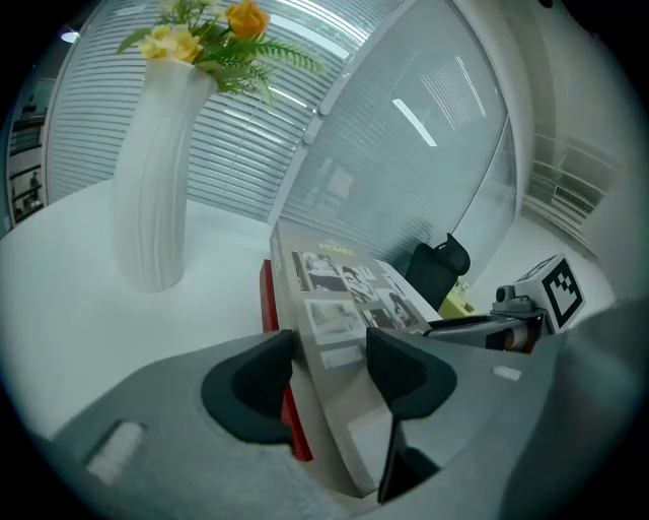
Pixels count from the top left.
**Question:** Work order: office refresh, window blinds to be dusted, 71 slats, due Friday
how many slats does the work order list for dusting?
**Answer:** The work order lists 71 slats.

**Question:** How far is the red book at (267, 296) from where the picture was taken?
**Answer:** That's 192 mm.

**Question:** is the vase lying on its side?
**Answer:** No, the vase is standing upright.

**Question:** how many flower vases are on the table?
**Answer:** Just one

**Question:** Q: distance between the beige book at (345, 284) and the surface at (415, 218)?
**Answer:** Looks like 749 mm.

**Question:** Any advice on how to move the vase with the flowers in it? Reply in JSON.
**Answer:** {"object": "flower vase", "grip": "around the body, not by the flowers", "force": "gentle but firm", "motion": "slow, keep upright", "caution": "tall and could tip over"}

